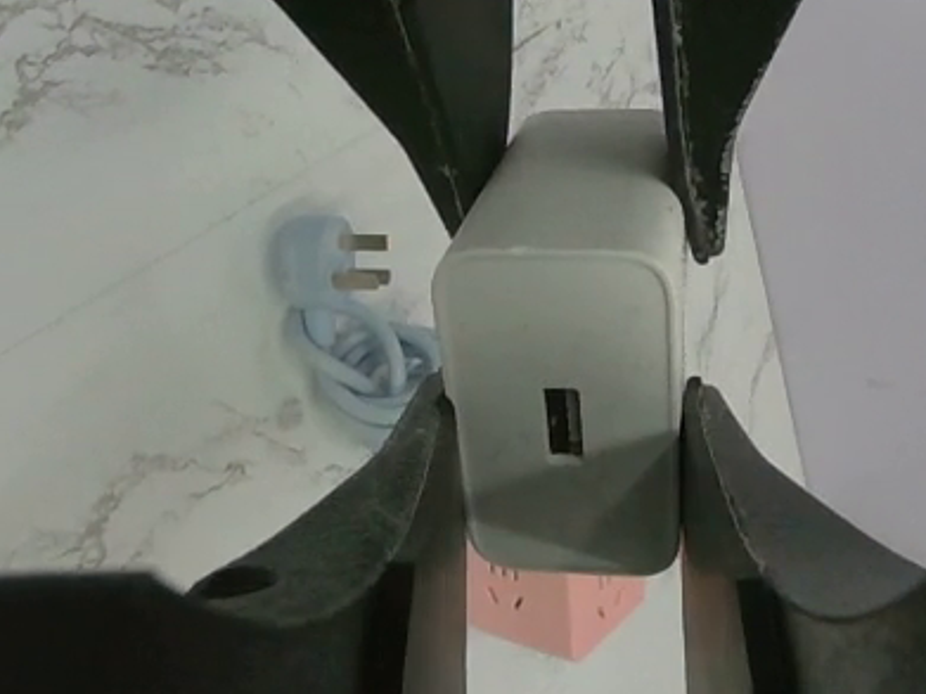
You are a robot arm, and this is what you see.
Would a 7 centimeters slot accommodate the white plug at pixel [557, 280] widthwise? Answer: Yes
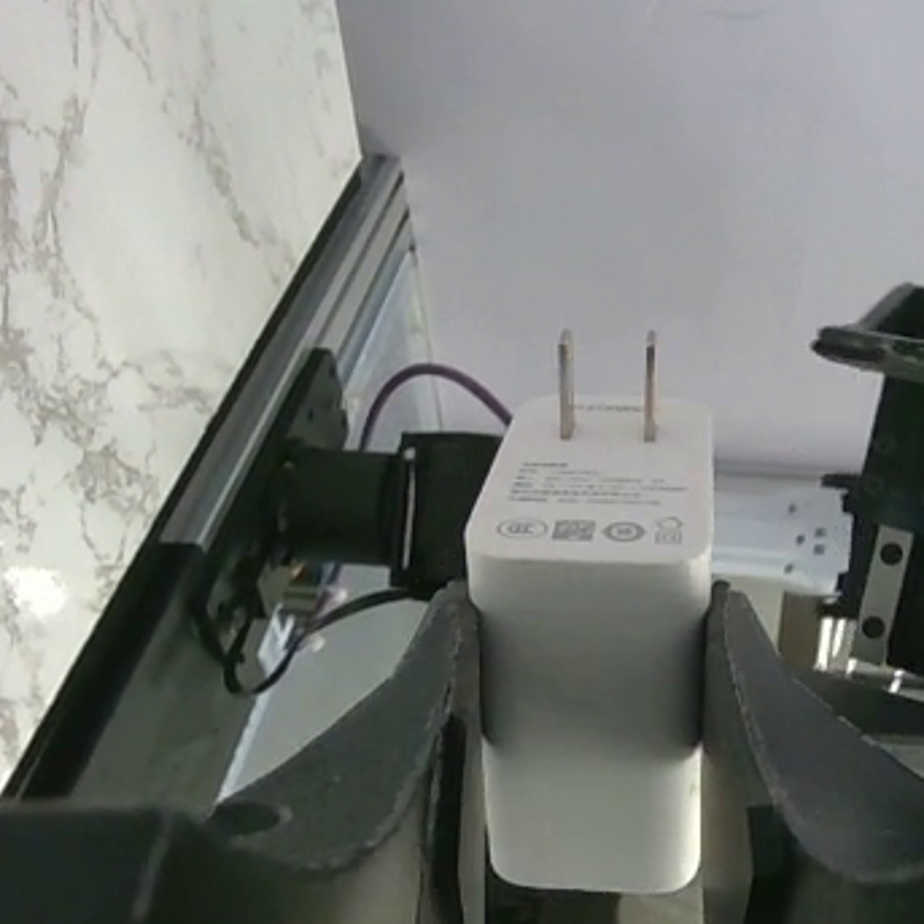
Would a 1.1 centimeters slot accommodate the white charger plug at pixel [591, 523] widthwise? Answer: No
